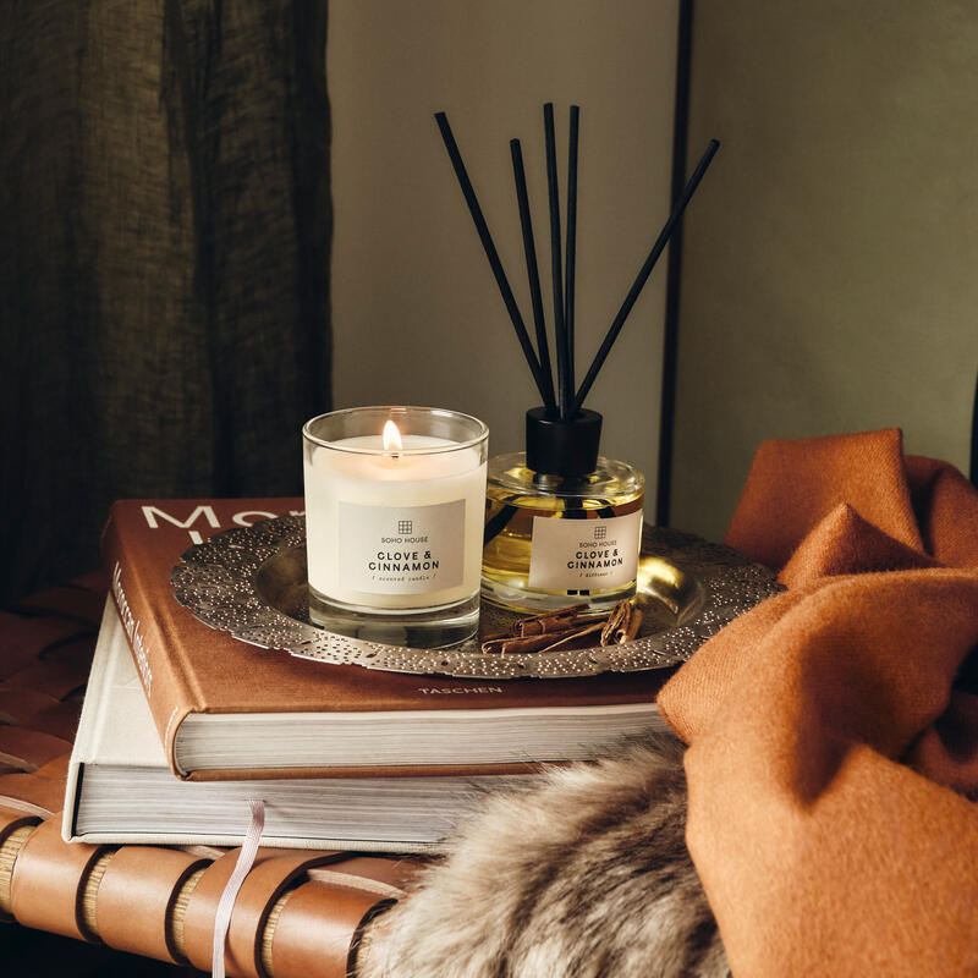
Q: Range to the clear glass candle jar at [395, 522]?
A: Approximately 707 mm.
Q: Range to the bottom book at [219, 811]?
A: Approximately 678 mm.
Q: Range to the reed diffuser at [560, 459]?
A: Approximately 768 mm.
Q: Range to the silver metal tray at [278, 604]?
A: Approximately 778 mm.
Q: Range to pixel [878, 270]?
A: Approximately 1001 mm.
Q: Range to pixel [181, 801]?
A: Approximately 679 mm.
